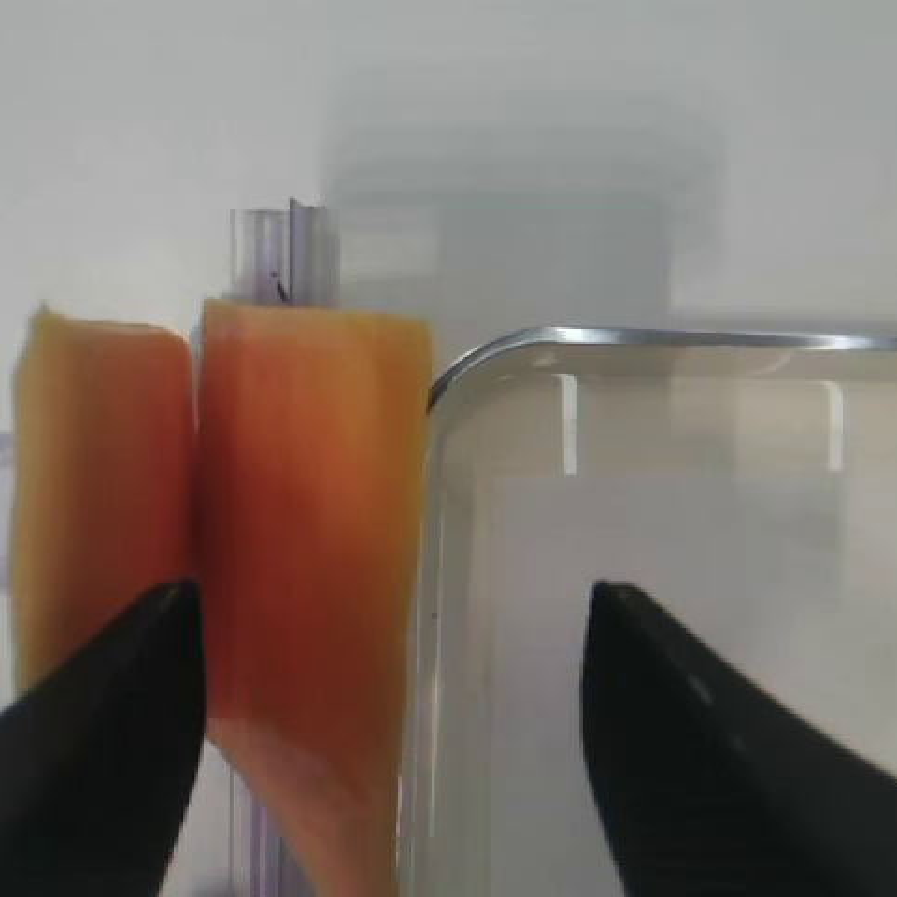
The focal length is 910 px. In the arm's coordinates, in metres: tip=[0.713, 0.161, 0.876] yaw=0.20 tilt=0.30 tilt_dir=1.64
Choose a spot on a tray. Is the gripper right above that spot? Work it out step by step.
Tray: pixel (787, 484)
Where the gripper would land: (394, 607)
Offset right in the picture ≈ 0.095 m
Offset up in the picture ≈ 0.002 m
Picture right, in the arm's axes = (cos(yaw), sin(yaw)) = (cos(0.20), sin(0.20)) = (0.980, 0.199)
Picture up, in the arm's axes = (-sin(yaw), cos(yaw)) = (-0.199, 0.980)
Move = offset right × picture right + offset up × picture up = 0.095 × (0.980, 0.199) + 0.002 × (-0.199, 0.980) = (0.093, 0.021) m
Target = tip + move = (0.713, 0.161) + (0.093, 0.021) = (0.806, 0.182) m
Distance to move = √(0.093² + 0.021²) = 0.095 m
Lined up (within 0.02 m)? 0.095 ≥ 0.02, so no
